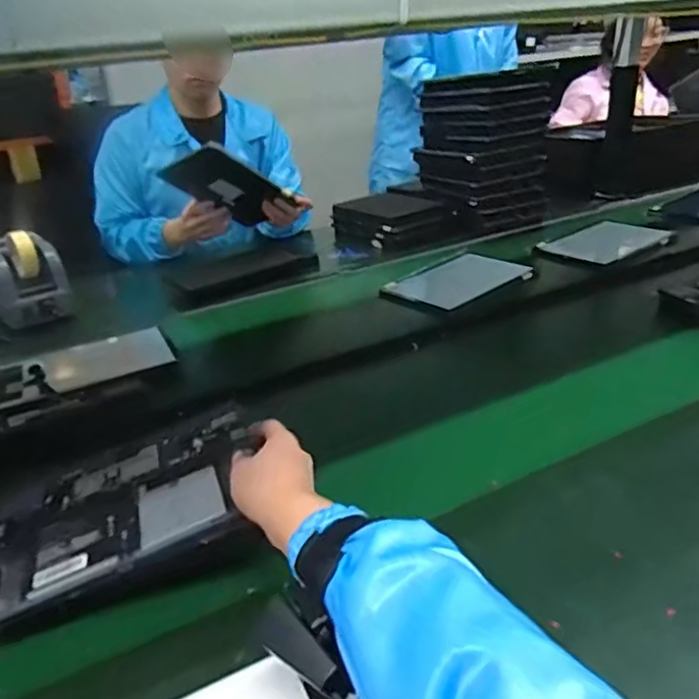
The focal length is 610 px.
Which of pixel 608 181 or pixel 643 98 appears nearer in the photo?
pixel 608 181

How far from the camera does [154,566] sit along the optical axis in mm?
496

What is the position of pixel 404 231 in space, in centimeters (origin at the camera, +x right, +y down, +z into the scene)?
(11.6, -25.3, 129.6)

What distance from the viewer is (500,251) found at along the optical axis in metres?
1.210

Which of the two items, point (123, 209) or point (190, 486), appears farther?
point (123, 209)

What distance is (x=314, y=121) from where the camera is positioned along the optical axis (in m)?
1.758

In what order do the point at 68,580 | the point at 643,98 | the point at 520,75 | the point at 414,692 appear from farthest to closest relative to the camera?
the point at 643,98
the point at 520,75
the point at 68,580
the point at 414,692

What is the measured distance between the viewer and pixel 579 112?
209.3 cm

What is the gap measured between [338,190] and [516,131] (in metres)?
0.819

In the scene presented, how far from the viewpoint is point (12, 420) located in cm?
74.9

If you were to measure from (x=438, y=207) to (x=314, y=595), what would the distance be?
1056mm

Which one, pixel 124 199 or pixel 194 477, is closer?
pixel 194 477

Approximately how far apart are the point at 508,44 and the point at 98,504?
6.367ft

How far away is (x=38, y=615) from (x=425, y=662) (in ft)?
1.114

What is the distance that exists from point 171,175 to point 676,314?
0.920 metres

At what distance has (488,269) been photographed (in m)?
1.113

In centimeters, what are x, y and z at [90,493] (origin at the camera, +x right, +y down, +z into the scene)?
(-24.9, 13.8, 58.1)

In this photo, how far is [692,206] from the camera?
136.5 centimetres

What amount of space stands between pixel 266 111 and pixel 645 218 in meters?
0.932

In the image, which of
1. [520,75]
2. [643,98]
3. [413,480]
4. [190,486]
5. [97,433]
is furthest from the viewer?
[643,98]

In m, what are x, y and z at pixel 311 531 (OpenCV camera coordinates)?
(-0.025, 0.120, 0.405)

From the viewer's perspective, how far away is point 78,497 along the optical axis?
58.1 centimetres

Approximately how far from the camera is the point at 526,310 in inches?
47.34
